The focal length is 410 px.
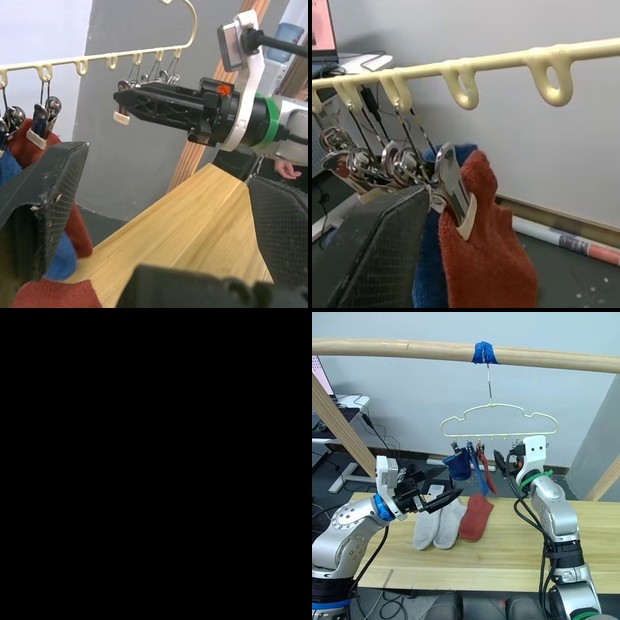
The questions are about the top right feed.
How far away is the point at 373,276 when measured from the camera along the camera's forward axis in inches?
2.91

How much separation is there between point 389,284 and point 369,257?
0.010m

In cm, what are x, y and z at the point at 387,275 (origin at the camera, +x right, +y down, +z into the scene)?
(-1.4, 2.3, 7.9)

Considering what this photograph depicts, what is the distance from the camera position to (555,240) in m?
1.215

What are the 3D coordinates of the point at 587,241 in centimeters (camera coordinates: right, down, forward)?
(36.4, 26.4, 116.8)

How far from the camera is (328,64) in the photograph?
3.706 feet

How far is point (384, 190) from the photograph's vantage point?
0.160 m

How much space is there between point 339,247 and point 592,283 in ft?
3.705

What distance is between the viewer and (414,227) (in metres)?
0.095

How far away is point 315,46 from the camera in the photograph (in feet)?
3.816

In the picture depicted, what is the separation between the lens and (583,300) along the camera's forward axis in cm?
104.8

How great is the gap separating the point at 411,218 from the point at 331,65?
1.107 metres

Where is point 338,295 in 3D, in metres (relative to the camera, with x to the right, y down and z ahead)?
(-0.019, 0.021, 0.065)

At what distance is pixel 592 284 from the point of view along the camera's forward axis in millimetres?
1082

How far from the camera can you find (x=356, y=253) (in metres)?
0.072
